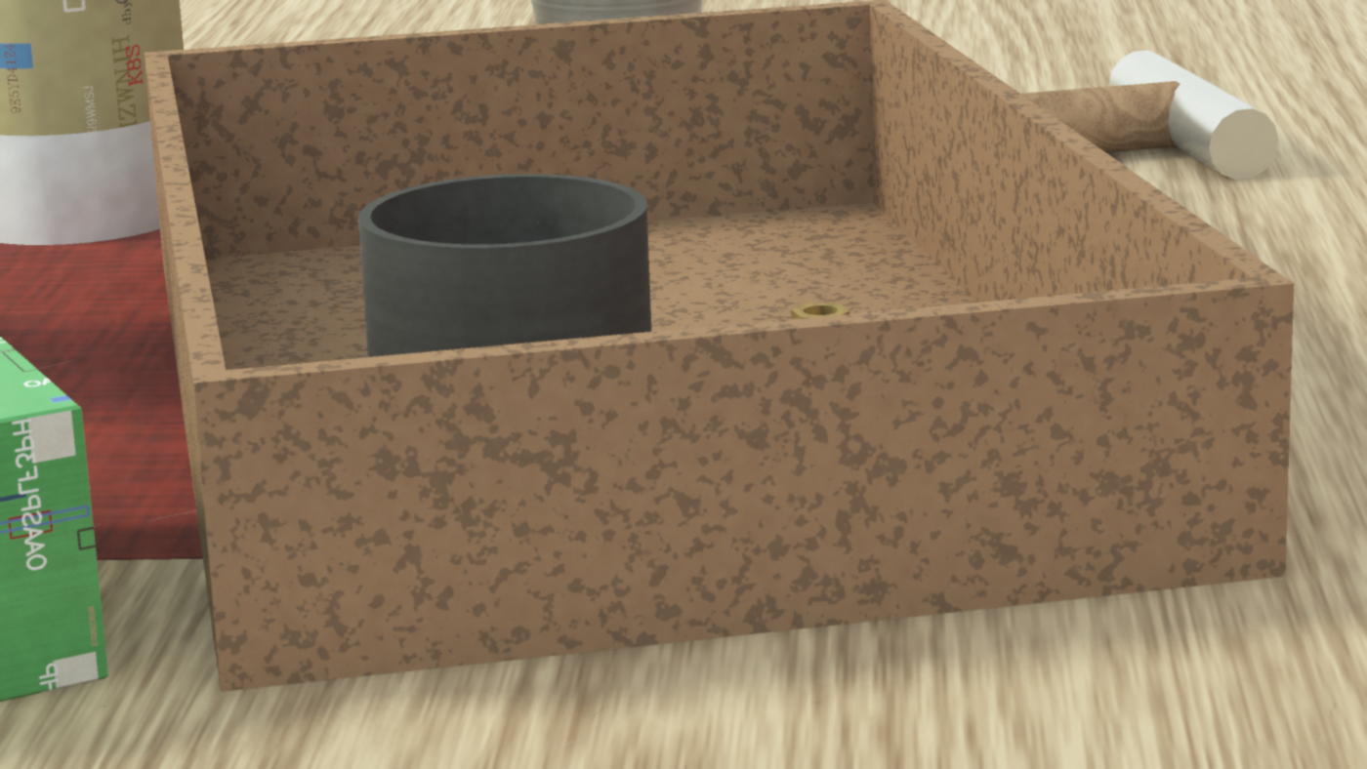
Point (753,283) is how far from the camera?
1001 mm
hey which is further back, point (986,584) or point (656,60)
point (656,60)
Looking at this photo, what's the depth of point (1291,588)?
743 mm
what is distance of point (1340,658) to the camera
702 mm
what is distance of point (300,123) to the camera
1046 mm
What is the depth value of point (947,764)?
654 mm
Compute the norm of the vector from point (753,283) to point (1340,658).
340 mm
